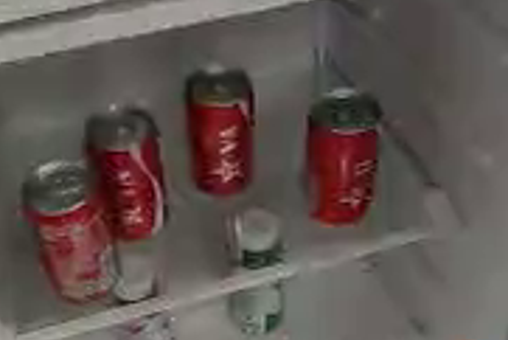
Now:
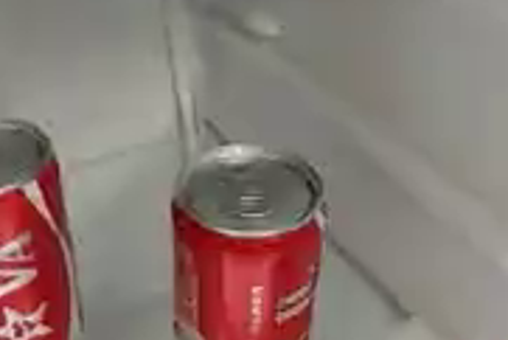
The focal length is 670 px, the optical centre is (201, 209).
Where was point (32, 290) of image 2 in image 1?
[234, 153]
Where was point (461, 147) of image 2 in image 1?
[461, 96]
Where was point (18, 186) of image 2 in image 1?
[236, 102]
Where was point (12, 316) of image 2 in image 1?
[225, 163]
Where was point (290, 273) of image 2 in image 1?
[362, 152]
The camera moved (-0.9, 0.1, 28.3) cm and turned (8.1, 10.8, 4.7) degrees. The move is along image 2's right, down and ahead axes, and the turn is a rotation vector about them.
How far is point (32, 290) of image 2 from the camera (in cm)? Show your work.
Same point in image 1: (234, 153)
Lens distortion: small
Corrected for the turn = (234, 153) rotated by (-8.1, -10.8, -4.7) degrees = (106, 251)
Parallax in x = 106 - 32 = 74 px
Pixels from centre = 106 - 201 = -95 px
Depth = (focal length * move right - pixels from centre * move ahead) / parallax = (670 * (-0.9) - (-95) * 28.3) / 74 = (-603 - (-2688.5)) / 74 = 2085.5 / 74 = 28.2 cm
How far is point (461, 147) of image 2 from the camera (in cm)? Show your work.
Same point in image 1: (461, 96)
Lens distortion: small
Corrected for the turn = (461, 96) rotated by (-8.1, -10.8, -4.7) degrees = (316, 181)
Parallax in x = 316 - 461 = -145 px
Pixels from centre = 316 - 201 = 115 px
Depth = (focal length * move right - pixels from centre * move ahead) / parallax = (670 * (-0.9) - 115 * 28.3) / (-145) = (-603 - 3254.5) / (-145) = -3857.5 / (-145) = 26.6 cm
